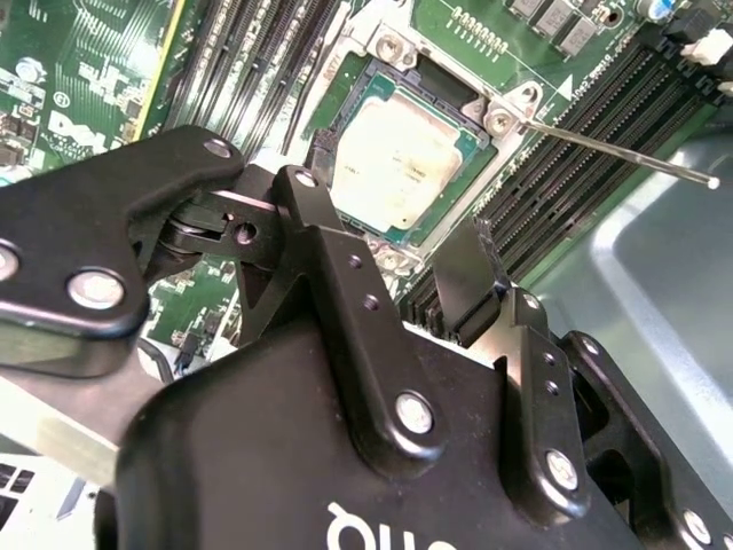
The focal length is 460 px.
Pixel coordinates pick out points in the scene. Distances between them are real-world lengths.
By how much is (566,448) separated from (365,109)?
12.2 cm

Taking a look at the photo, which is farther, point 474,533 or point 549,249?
point 549,249

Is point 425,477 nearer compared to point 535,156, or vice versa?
point 425,477

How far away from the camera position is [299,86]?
0.157 m

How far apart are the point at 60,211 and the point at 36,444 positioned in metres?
0.034

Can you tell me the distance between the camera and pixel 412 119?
0.159 metres

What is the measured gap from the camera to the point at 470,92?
0.520 ft

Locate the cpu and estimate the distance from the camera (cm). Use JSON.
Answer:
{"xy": [395, 160], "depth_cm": 16.7}

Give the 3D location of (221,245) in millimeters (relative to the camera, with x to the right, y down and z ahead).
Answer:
(-33, -6, 106)

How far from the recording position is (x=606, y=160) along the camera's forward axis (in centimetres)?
17.4

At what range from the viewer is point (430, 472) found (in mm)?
67

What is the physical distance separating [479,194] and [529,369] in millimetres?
105

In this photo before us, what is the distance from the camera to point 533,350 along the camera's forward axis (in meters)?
0.102

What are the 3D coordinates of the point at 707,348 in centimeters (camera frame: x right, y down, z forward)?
(10.7, 2.4, 14.0)

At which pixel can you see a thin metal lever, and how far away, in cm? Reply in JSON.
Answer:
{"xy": [647, 162], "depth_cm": 11.6}

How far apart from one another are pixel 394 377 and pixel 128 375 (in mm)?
40

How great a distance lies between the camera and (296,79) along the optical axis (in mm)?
155

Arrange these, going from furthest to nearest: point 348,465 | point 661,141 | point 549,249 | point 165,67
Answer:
point 549,249 → point 661,141 → point 165,67 → point 348,465

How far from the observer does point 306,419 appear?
0.211 ft
